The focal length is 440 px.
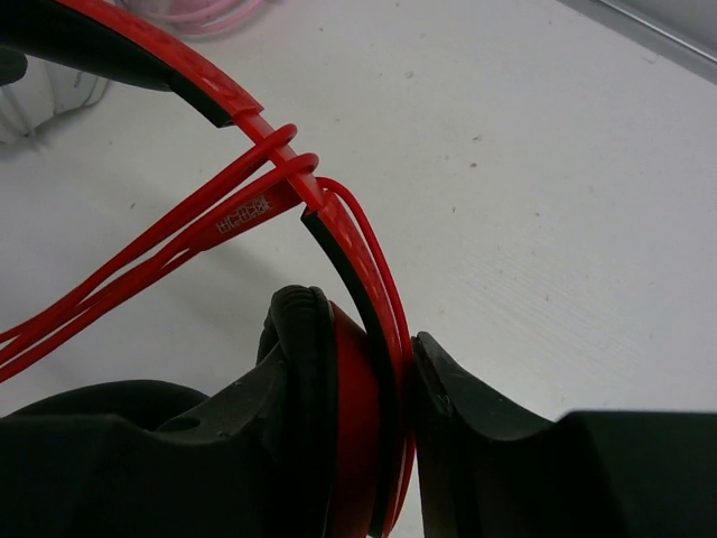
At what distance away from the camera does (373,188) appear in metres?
0.38

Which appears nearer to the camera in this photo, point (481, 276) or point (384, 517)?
point (384, 517)

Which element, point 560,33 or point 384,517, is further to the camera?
point 560,33

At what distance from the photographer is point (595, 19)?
0.44 meters

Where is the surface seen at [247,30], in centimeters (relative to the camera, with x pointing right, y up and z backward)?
(-11.2, 23.1, -41.8)

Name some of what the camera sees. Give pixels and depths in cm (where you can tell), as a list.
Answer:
- black cushion (298, 336): 12.0 cm
- thin red cable (168, 258)

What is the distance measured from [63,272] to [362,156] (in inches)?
10.53

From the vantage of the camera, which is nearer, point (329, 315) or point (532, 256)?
point (329, 315)

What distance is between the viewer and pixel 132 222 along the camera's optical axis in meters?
0.37

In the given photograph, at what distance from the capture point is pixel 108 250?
1.189 feet

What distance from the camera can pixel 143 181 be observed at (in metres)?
0.38

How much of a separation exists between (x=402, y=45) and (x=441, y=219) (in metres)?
0.18

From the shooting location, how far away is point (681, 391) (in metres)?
0.34

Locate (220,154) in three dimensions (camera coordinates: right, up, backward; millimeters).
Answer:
(-127, 104, -386)

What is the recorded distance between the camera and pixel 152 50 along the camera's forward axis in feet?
0.30

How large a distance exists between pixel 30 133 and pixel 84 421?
0.44 m

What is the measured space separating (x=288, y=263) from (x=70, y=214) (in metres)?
0.19

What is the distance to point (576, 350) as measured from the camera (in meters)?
0.35
